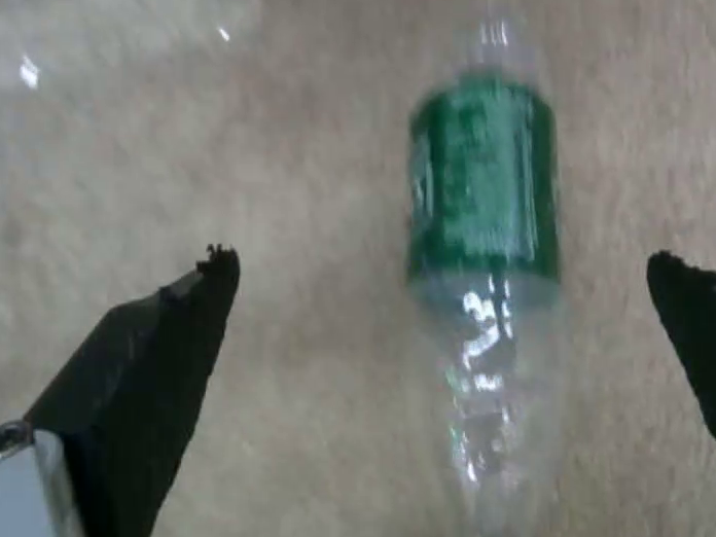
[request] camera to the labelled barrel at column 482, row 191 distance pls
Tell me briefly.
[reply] Depth: 167 mm.
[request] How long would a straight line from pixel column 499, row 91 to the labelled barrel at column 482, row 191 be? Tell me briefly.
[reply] ~29 mm
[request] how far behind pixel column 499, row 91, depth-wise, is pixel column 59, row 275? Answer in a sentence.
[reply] That's about 73 mm.
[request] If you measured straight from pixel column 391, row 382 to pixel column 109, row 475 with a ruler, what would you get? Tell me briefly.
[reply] 145 mm
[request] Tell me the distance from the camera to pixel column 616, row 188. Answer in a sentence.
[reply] I'd say 221 mm.
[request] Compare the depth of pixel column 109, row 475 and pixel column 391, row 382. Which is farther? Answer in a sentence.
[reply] The farther one is pixel column 391, row 382.
